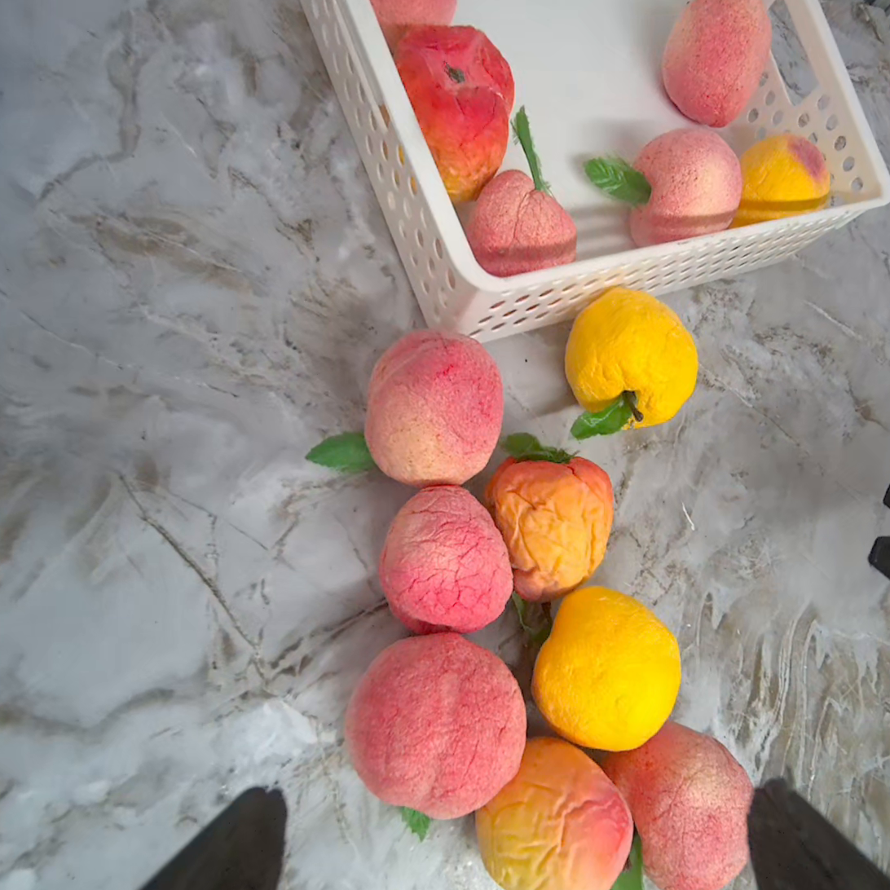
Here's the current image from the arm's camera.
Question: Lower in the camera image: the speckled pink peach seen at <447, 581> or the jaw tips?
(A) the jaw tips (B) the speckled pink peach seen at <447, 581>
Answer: A

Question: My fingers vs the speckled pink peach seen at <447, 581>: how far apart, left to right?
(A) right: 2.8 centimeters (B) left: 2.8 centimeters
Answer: B

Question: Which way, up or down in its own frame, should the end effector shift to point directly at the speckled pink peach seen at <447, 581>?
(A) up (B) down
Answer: B

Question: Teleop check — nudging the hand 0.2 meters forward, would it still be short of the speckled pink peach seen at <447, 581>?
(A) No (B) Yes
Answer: A

